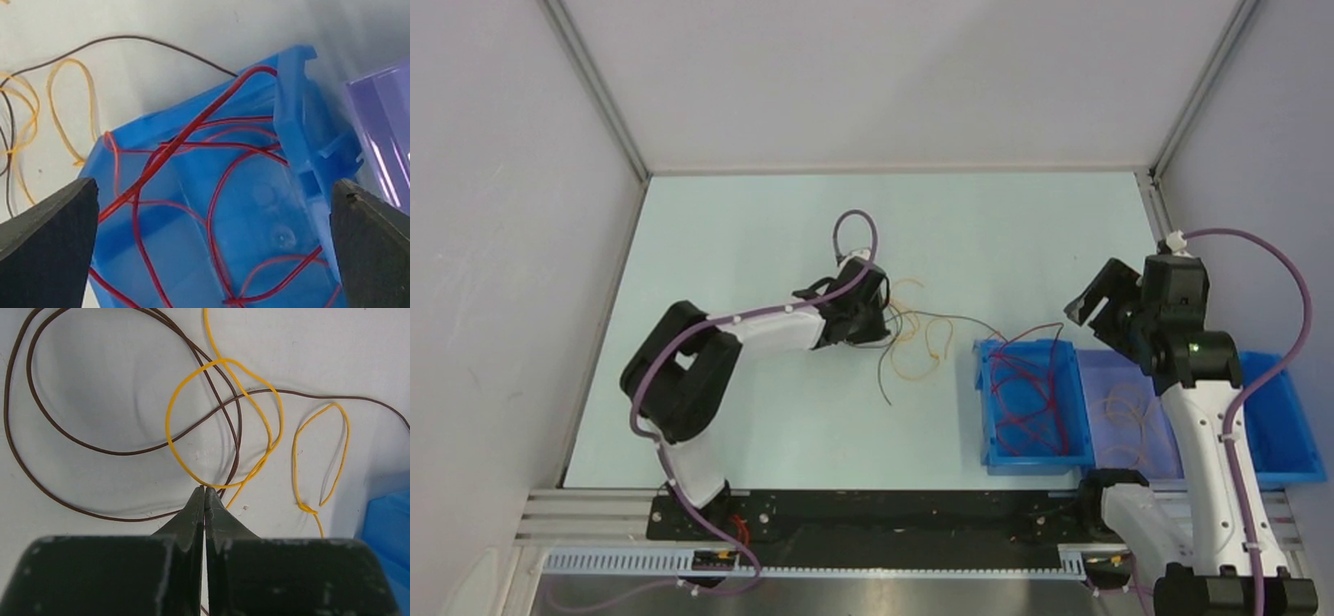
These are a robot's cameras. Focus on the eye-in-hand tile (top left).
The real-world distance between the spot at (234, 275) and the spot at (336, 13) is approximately 0.200m.
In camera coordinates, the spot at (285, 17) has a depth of 0.327m.
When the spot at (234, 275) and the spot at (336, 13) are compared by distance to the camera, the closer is the spot at (336, 13).
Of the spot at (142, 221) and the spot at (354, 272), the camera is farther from the spot at (142, 221).
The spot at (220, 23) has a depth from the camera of 0.348m.
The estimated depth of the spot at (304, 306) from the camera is 0.356m.
